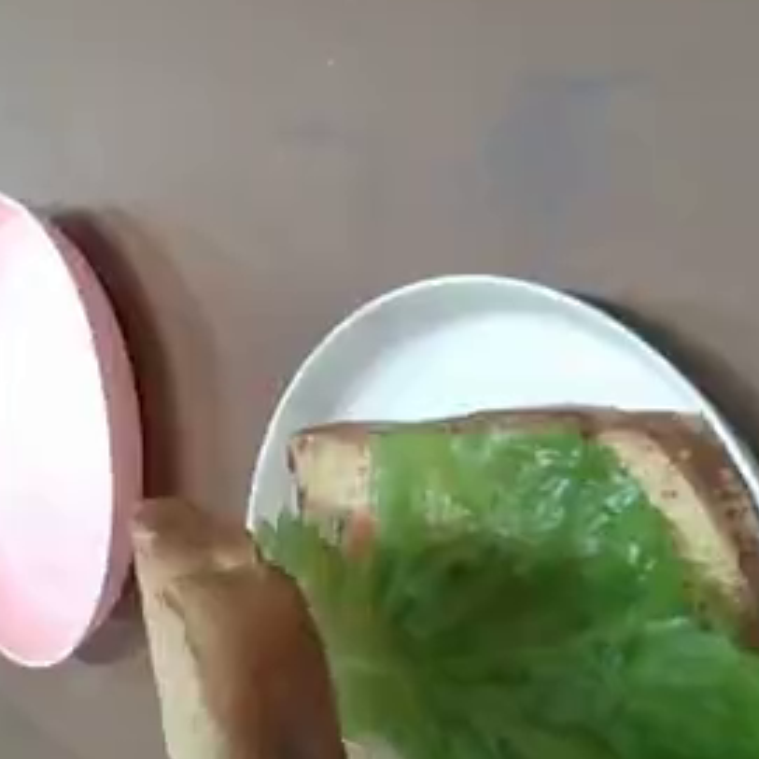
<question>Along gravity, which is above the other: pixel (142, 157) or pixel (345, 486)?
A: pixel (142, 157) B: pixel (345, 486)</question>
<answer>B</answer>
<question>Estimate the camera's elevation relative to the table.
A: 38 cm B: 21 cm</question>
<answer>B</answer>
